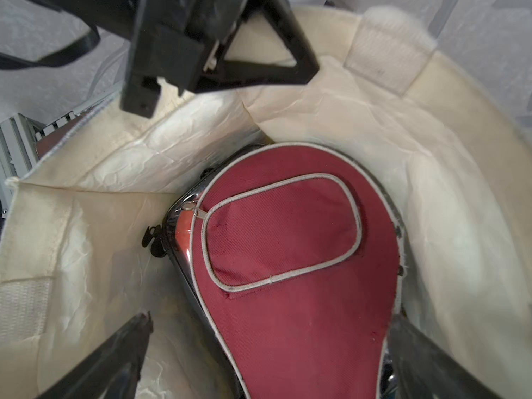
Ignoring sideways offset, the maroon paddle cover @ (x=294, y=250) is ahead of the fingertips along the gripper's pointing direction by 0.109 m.
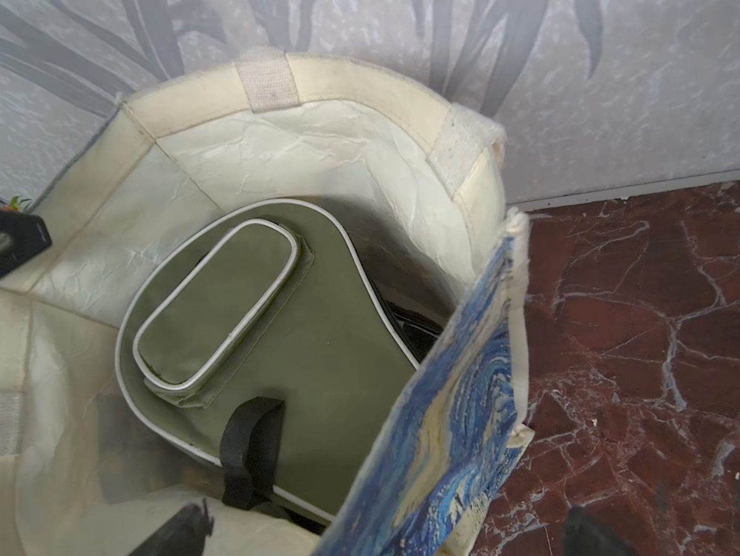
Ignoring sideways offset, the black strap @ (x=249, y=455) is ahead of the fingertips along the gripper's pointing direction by 0.101 m.
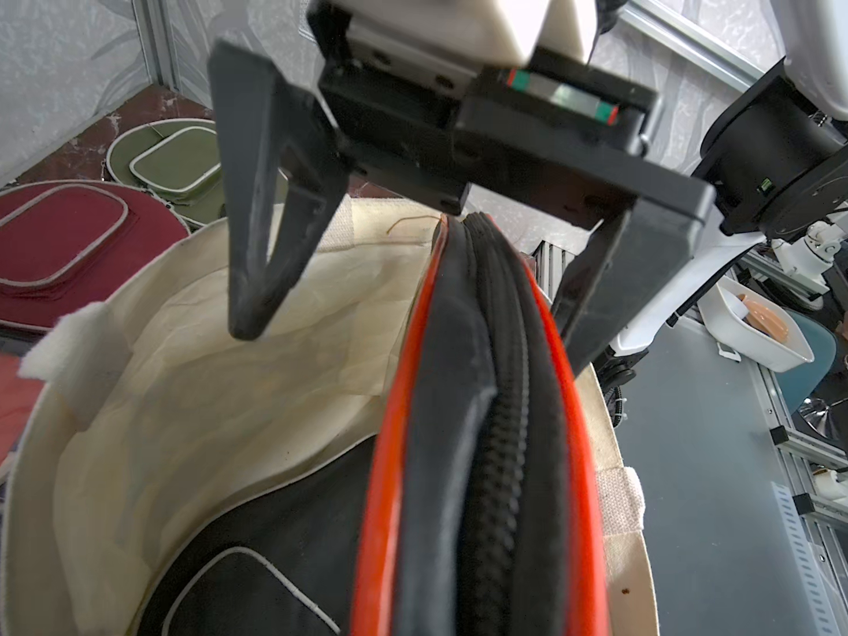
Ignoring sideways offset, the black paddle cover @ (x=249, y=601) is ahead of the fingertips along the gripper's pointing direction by 0.131 m.
